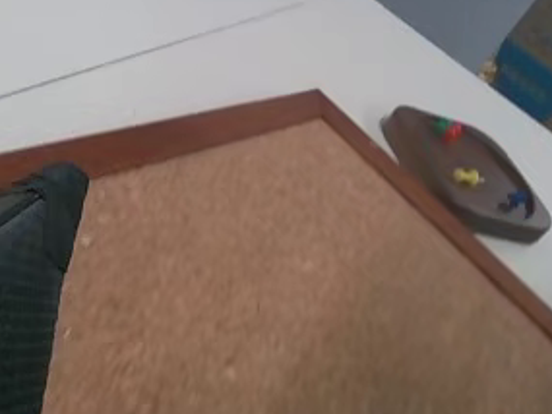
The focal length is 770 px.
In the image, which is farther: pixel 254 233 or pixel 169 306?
pixel 254 233

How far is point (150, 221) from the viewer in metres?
0.262

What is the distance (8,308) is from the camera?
0.077 meters

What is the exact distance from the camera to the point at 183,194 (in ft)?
0.927

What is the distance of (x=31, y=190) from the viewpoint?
0.091 meters

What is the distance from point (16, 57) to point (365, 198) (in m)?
0.163

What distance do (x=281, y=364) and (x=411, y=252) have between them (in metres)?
0.112

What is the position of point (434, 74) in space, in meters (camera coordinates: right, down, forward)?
(0.116, -0.097, 0.555)

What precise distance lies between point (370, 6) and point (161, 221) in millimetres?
393

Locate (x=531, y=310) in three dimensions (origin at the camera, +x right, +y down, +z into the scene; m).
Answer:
(0.114, 0.046, 0.349)

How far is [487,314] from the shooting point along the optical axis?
13.09 inches

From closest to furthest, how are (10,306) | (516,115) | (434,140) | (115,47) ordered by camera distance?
(10,306) → (115,47) → (434,140) → (516,115)

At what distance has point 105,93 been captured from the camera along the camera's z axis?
1.033 ft

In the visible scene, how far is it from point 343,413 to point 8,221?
0.185 meters

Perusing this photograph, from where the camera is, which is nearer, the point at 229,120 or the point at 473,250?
the point at 229,120

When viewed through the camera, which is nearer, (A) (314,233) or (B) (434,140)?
(A) (314,233)

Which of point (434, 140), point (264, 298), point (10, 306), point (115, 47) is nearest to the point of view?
point (10, 306)

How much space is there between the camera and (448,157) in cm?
42.5

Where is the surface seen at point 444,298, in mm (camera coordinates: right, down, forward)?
(70, 38, 324)

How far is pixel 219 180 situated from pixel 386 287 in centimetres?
7.8

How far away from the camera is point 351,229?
0.325 metres

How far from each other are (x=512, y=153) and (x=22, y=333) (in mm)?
473

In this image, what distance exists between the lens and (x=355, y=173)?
36.2 centimetres
